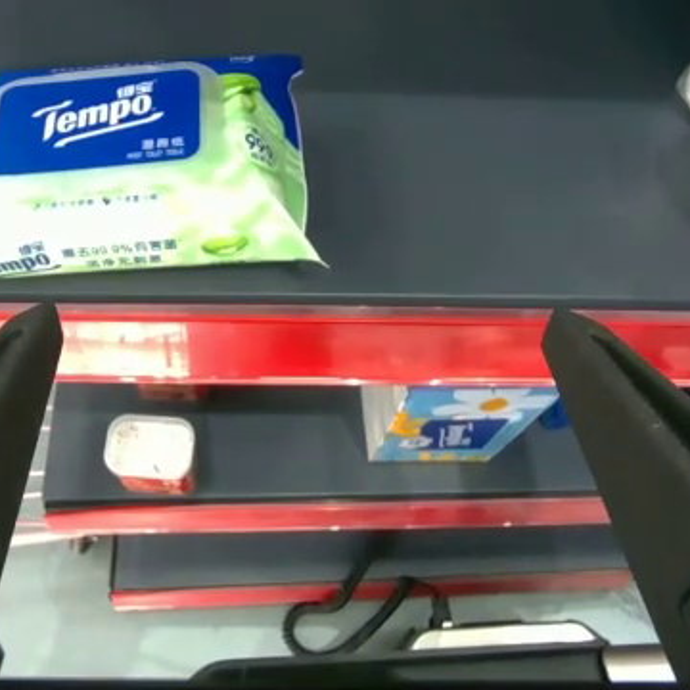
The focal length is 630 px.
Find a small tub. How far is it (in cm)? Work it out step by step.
Pixel: (150, 447)
Edges: (104, 454), (194, 454)
Apparent size = 194 - 104 = 90 px
Actual size ≈ 9.6 cm
Distance = focal length × actual size / apparent size = 630 × 9.6 / 90 = 67.2 cm
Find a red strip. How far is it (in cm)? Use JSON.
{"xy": [280, 345], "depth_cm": 32.4}
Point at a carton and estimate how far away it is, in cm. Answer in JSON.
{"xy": [443, 416], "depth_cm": 61.3}
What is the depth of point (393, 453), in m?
0.716
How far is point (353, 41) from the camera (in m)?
0.420
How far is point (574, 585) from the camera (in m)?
1.199
